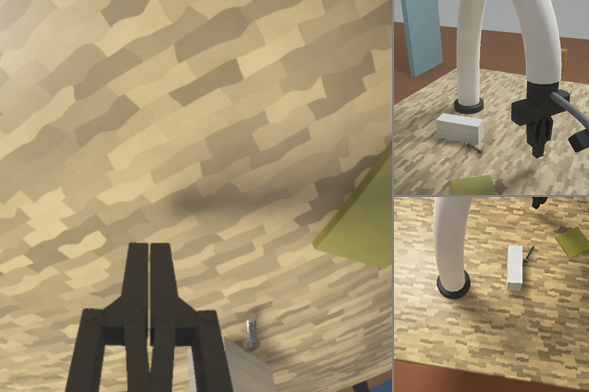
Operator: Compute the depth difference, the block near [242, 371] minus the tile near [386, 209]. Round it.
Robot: ~3 in
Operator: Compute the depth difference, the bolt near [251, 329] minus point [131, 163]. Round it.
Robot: ~4 in
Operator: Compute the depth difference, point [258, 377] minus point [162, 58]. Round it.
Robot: ~6 in
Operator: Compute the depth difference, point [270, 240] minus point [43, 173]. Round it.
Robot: ~2 in
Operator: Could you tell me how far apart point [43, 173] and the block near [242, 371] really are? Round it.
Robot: ~9 in
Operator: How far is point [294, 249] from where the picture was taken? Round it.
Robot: ~8 in
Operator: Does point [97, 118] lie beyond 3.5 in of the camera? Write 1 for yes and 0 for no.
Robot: 1
